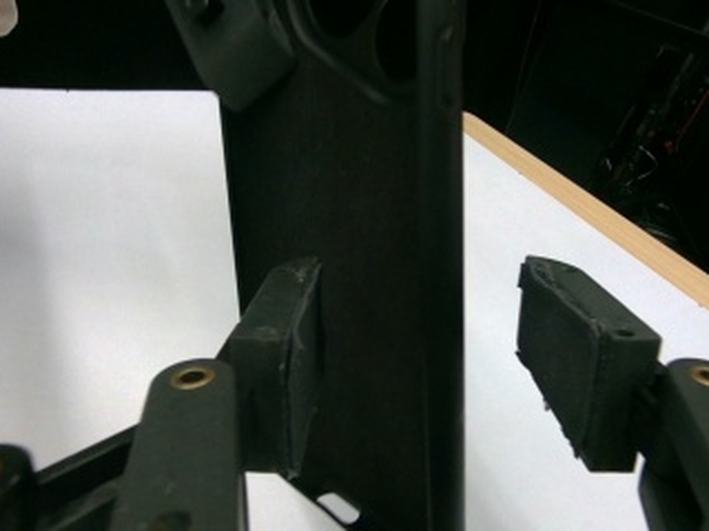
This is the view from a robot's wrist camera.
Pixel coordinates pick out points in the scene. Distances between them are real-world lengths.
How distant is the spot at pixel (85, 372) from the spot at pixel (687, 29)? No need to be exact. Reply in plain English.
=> Just about 1.16 meters.
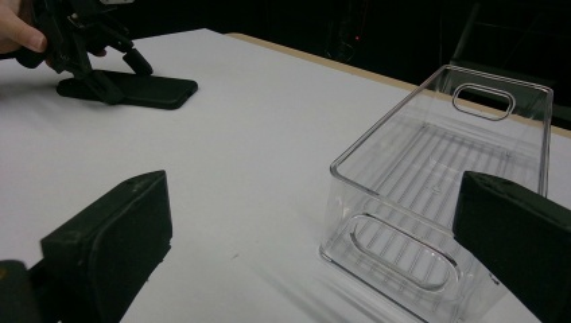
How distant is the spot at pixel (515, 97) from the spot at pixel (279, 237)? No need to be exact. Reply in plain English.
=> Just about 0.28 meters.
